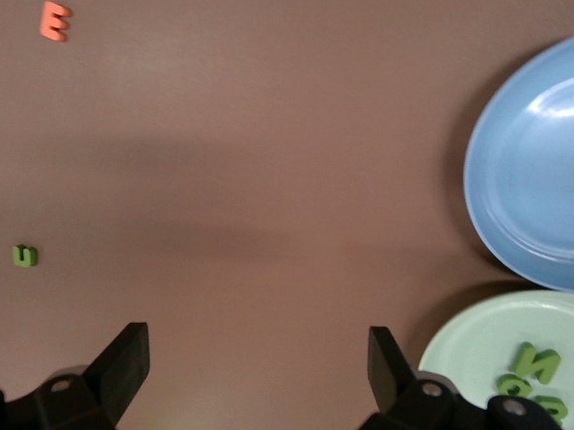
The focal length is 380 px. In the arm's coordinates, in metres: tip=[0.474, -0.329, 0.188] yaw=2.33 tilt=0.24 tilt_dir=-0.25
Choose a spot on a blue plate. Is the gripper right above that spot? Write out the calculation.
Blue plate: pixel (527, 155)
Spot straight below the gripper: (313, 224)
Offset right in the image ≈ 0.172 m
Offset up in the image ≈ 0.065 m
Image right, in the arm's axes = (cos(yaw), sin(yaw)) = (cos(2.33), sin(2.33)) = (-0.688, 0.725)
Image up, in the arm's axes = (-sin(yaw), cos(yaw)) = (-0.725, -0.688)
Move = offset right × image right + offset up × image up = 0.172 × (-0.688, 0.725) + 0.065 × (-0.725, -0.688) = (-0.165, 0.080) m
Goal = tip + move = (0.474, -0.329) + (-0.165, 0.080) = (0.309, -0.249) m
Length of the move = √((-0.165)² + 0.080²) = 0.183 m
Lined up (within 0.02 m)? 0.183 ≥ 0.02, so no
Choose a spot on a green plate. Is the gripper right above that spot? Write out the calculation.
Green plate: pixel (474, 350)
Spot straight below the gripper: (313, 224)
Offset right in the image ≈ 0.149 m
Offset up in the image ≈ -0.115 m
Image right, in the arm's axes = (cos(yaw), sin(yaw)) = (cos(2.33), sin(2.33)) = (-0.688, 0.725)
Image up, in the arm's axes = (-sin(yaw), cos(yaw)) = (-0.725, -0.688)
Move = offset right × image right + offset up × image up = 0.149 × (-0.688, 0.725) + (-0.115) × (-0.725, -0.688) = (-0.019, 0.187) m
Goal = tip + move = (0.474, -0.329) + (-0.019, 0.187) = (0.455, -0.142) m
Length of the move = √((-0.019)² + 0.187²) = 0.188 m
Lined up (within 0.02 m)? 0.188 ≥ 0.02, so no
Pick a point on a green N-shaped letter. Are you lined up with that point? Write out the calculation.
Green N-shaped letter: pixel (542, 364)
Spot straight below the gripper: (313, 224)
Offset right in the image ≈ 0.203 m
Offset up in the image ≈ -0.120 m
Image right, in the arm's axes = (cos(yaw), sin(yaw)) = (cos(2.33), sin(2.33)) = (-0.688, 0.725)
Image up, in the arm's axes = (-sin(yaw), cos(yaw)) = (-0.725, -0.688)
Move = offset right × image right + offset up × image up = 0.203 × (-0.688, 0.725) + (-0.120) × (-0.725, -0.688) = (-0.053, 0.230) m
Goal = tip + move = (0.474, -0.329) + (-0.053, 0.230) = (0.421, -0.099) m
Length of the move = √((-0.053)² + 0.230²) = 0.236 m
Lined up (within 0.02 m)? 0.236 ≥ 0.02, so no
